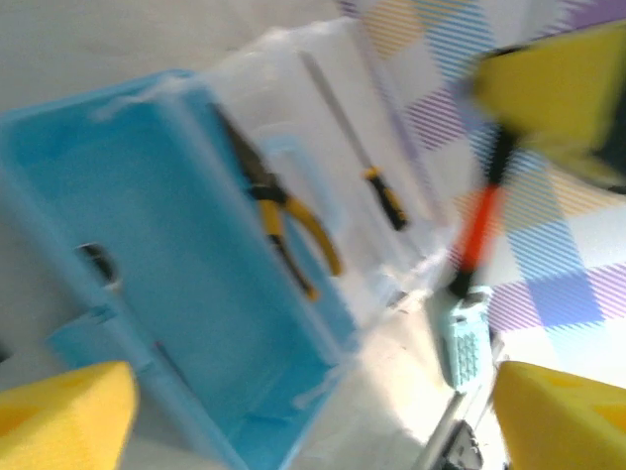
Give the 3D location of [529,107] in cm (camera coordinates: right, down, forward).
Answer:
(6.9, -4.1, 12.4)

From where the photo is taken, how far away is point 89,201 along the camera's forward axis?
0.916ft

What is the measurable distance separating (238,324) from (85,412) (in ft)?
0.88

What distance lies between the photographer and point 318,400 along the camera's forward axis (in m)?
0.30

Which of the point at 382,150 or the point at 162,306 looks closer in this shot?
the point at 162,306

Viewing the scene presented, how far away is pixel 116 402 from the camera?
0.281ft

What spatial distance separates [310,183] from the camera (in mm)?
455

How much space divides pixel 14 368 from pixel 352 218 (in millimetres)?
362

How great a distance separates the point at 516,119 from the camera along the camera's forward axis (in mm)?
127

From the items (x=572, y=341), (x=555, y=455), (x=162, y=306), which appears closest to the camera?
(x=555, y=455)

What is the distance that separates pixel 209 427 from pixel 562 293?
606mm

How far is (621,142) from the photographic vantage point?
117 millimetres

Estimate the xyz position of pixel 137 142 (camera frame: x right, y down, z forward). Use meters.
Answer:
(-0.145, -0.076, 0.318)

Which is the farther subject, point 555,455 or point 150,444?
point 150,444

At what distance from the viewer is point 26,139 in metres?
0.22

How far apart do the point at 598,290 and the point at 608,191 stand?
1.803 ft

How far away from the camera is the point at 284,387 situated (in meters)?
0.34

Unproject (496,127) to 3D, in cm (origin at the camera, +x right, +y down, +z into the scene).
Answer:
(6.5, -3.8, 13.8)

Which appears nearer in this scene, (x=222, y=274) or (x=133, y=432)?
(x=133, y=432)

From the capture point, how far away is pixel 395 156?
61.1 centimetres

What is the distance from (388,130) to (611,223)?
346 millimetres

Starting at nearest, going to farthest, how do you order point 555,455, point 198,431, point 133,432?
1. point 555,455
2. point 198,431
3. point 133,432

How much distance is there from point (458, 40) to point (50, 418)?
26.88 inches
